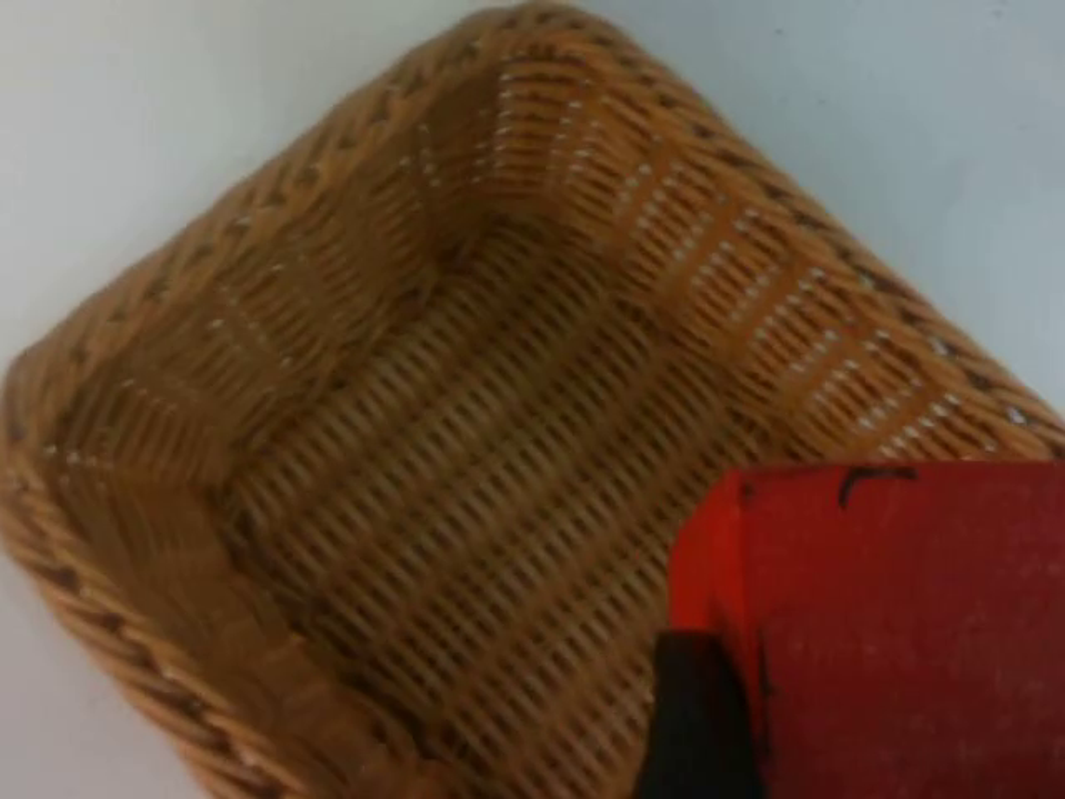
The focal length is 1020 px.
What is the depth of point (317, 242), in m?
0.263
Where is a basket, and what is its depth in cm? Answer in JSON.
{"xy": [356, 466], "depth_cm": 28.5}
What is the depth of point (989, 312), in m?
0.332
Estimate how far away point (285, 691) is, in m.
0.242
